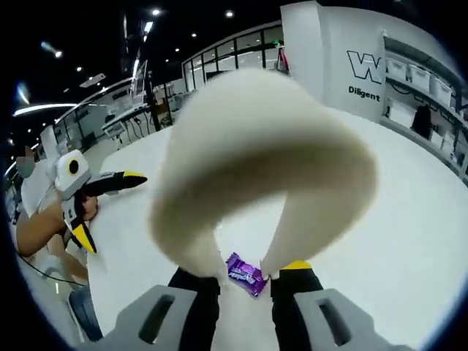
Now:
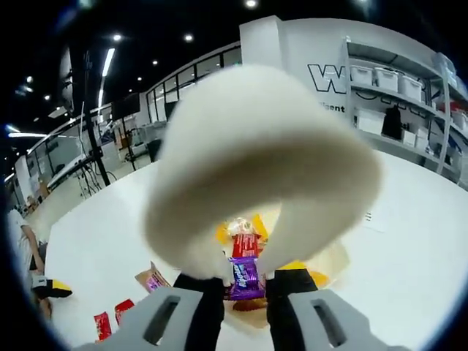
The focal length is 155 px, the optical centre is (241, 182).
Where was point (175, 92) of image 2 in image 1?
[213, 63]
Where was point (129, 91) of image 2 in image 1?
[166, 61]
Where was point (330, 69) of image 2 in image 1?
[368, 58]
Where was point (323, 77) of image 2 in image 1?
[361, 65]
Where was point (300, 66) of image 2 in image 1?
[340, 52]
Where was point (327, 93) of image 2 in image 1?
[364, 81]
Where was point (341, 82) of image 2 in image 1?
[377, 72]
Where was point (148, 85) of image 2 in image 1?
[186, 56]
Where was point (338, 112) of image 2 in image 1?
[373, 100]
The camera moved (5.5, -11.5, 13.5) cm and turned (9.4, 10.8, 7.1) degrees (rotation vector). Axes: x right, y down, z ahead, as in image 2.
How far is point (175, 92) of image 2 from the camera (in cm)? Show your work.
In image 1: (213, 63)
Lens distortion: too large to triangulate
Depth by eye ~ 400.0 cm
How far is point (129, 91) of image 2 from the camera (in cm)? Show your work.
In image 1: (166, 61)
Lens distortion: too large to triangulate
Depth by eye ~ 361.0 cm
